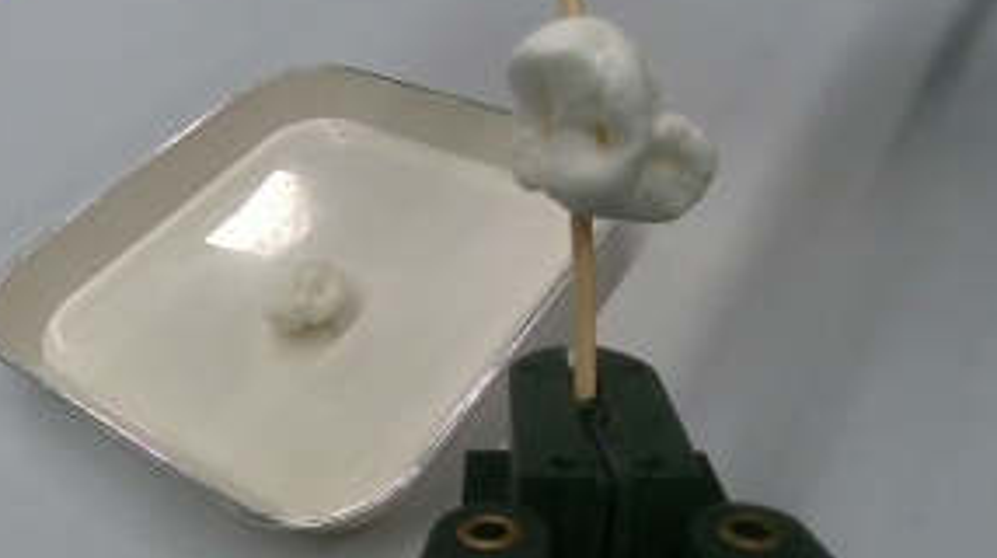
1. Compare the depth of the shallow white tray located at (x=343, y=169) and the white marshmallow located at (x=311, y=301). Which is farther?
shallow white tray
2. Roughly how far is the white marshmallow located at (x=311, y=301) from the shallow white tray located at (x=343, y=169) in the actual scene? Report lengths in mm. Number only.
75
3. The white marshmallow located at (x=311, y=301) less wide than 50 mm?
Yes
